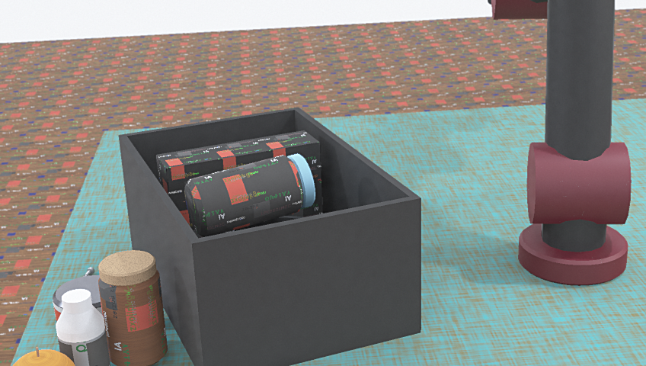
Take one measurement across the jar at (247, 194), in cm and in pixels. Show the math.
Real size: about 14.9 cm
Endpoints: (188, 210), (312, 178)
Size in the image = sqrt((312 - 188)^2 + (210 - 178)^2) = 128 px
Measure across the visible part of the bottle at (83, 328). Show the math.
Real size: about 4.9 cm
Endpoints: (57, 332), (105, 325)
Size in the image = sqrt((105 - 57)^2 + (332 - 325)^2) = 49 px
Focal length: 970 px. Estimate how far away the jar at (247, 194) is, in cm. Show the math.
Distance = focal length * real size / size in the image = 970 * 14.9 / 128 = 112.9 cm
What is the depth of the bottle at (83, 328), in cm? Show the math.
Distance = focal length * real size / size in the image = 970 * 4.9 / 49 = 97.0 cm
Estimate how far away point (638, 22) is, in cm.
537.3
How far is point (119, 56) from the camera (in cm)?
507.7
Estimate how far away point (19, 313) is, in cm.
254.5
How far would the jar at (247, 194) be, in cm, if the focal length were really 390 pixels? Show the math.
Distance = focal length * real size / size in the image = 390 * 14.9 / 128 = 45.4 cm
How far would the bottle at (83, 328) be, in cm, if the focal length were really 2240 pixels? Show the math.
Distance = focal length * real size / size in the image = 2240 * 4.9 / 49 = 224.0 cm
